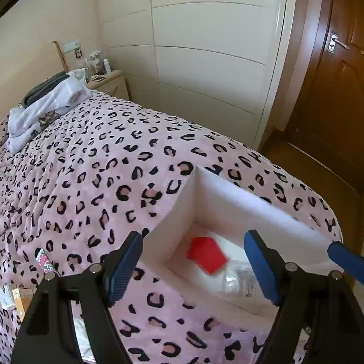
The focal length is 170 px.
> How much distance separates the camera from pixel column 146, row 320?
It's roughly 215 millimetres from the lens.
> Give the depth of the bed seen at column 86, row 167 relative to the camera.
I'd estimate 408 millimetres.
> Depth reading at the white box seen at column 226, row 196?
Estimated at 177 millimetres.
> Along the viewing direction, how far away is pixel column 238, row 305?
Depth: 228 millimetres.
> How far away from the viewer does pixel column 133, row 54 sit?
1062 millimetres or so.
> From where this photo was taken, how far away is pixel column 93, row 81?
That's 1156 millimetres.
